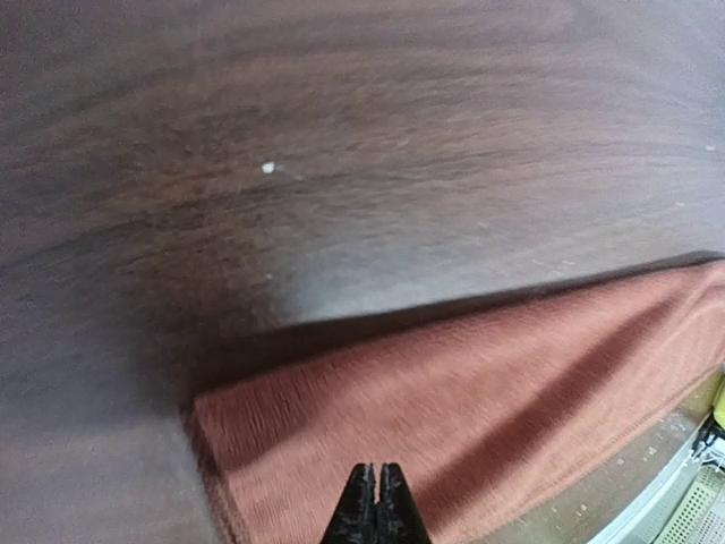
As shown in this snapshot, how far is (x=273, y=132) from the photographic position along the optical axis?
0.087m

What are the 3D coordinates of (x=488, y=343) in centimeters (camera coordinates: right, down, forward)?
(4.3, 2.2, 13.3)

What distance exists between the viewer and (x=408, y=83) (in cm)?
9.7

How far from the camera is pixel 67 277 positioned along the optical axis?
0.074m

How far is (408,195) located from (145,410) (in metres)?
0.097

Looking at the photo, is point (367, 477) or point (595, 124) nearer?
point (367, 477)

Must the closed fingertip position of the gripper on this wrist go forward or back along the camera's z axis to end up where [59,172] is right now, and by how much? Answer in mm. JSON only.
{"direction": "back", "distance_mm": 26}

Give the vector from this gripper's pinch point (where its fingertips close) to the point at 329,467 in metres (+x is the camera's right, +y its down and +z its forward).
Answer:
(-0.015, 0.008, 0.023)

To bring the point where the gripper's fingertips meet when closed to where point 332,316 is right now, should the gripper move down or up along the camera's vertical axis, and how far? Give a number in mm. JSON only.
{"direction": "up", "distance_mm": 44}

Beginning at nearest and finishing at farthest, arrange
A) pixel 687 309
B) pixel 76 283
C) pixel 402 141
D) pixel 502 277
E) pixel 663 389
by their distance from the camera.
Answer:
pixel 76 283, pixel 402 141, pixel 502 277, pixel 687 309, pixel 663 389

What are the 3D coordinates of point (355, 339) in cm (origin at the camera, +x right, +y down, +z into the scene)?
(-0.5, 1.7, 11.2)

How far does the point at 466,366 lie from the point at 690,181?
0.705ft

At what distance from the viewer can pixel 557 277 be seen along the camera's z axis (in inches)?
5.68

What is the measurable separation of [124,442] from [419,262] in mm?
105

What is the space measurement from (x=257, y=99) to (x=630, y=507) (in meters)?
0.560

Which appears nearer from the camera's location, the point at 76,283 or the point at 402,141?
the point at 76,283

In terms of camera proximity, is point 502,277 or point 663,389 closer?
point 502,277

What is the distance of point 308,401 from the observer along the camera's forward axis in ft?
0.354

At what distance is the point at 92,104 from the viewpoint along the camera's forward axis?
6.6 centimetres

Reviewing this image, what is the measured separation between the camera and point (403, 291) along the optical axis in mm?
115

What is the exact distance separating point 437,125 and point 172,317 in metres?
0.091

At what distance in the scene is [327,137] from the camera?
9.3 cm

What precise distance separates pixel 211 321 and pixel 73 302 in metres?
0.038

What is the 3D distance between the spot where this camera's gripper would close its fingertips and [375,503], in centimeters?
1.5

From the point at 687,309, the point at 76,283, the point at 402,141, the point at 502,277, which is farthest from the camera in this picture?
the point at 687,309

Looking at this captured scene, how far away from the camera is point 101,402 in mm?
84

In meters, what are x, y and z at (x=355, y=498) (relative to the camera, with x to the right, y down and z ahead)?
(-0.004, 0.047, 0.075)
